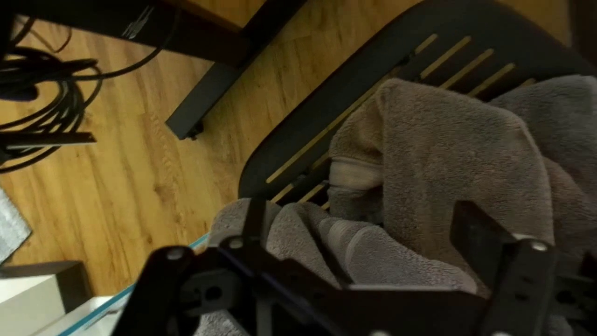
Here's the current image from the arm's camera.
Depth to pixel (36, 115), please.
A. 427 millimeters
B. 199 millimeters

A

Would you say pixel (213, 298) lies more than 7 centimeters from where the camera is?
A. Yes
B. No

A

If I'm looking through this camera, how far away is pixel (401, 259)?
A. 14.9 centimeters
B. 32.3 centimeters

B

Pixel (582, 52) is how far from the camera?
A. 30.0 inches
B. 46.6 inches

A

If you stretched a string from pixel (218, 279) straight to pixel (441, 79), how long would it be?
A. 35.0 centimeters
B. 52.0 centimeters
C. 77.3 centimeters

A

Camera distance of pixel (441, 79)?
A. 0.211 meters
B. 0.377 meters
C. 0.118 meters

B

